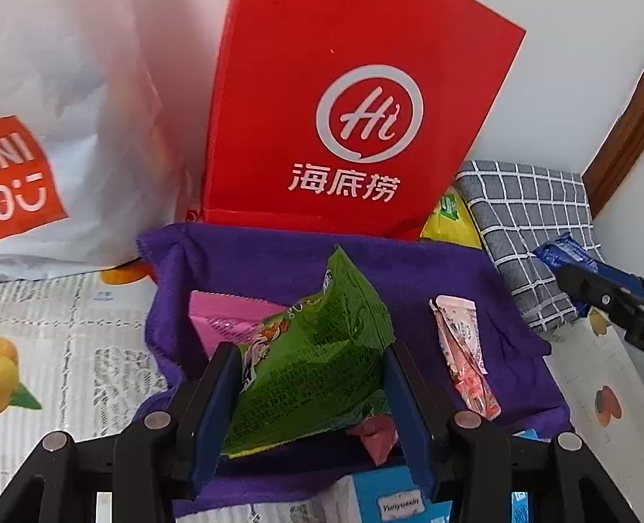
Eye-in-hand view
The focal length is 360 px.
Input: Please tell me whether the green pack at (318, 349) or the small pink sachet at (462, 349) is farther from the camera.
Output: The small pink sachet.
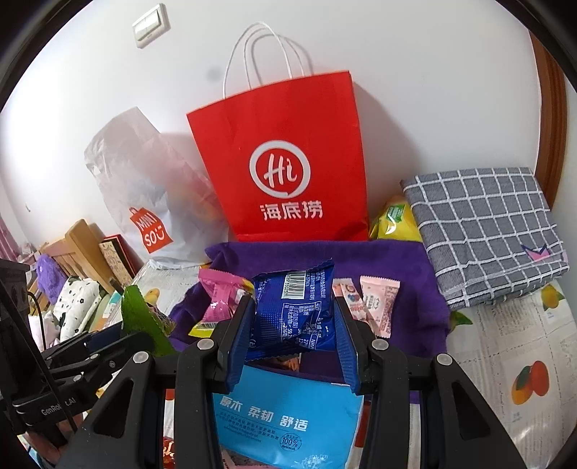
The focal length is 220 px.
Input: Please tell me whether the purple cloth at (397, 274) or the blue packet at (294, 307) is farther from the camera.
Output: The purple cloth.
